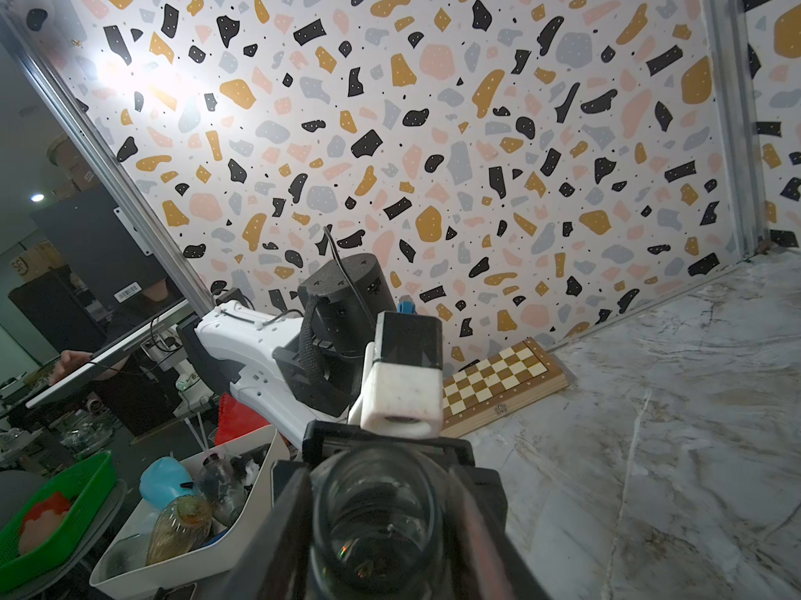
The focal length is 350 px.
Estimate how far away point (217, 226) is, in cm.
69.1
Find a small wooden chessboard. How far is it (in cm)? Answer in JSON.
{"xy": [515, 377], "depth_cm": 61.8}
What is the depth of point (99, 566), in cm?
66.3
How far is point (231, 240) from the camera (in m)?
0.700
